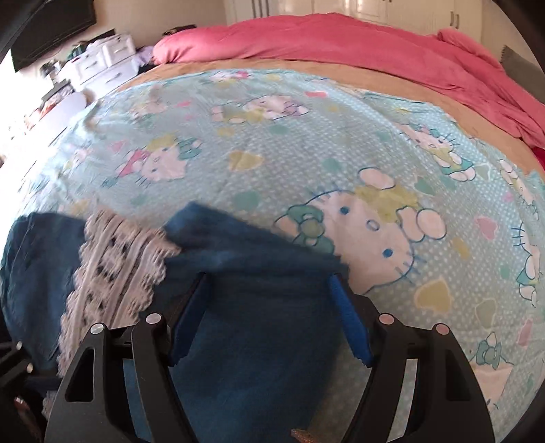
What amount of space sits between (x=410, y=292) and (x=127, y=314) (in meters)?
0.17

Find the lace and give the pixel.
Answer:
[114, 272]

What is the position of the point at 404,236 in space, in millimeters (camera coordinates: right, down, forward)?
(95, 11, 130)

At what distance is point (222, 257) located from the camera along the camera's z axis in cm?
11.3

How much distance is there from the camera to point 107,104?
0.41 metres

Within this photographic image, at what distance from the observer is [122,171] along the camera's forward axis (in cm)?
20.2

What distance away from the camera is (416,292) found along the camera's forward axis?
106 millimetres

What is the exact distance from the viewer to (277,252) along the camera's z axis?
0.12 meters

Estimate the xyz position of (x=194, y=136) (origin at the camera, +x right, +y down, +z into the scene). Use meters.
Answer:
(-0.091, -0.101, 0.223)

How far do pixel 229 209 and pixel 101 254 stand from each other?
9.9 cm

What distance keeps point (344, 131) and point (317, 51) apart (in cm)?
40.6

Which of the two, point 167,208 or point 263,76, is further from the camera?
point 263,76

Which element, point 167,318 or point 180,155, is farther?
point 180,155

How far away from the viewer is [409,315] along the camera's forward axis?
0.10 m

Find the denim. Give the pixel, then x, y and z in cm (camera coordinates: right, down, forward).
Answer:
(251,307), at (-1.1, 4.4, 10.2)

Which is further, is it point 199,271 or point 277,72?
point 277,72

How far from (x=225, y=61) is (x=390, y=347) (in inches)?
27.00

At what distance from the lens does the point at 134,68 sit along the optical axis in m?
1.01

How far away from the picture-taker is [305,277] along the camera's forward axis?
11.0 centimetres
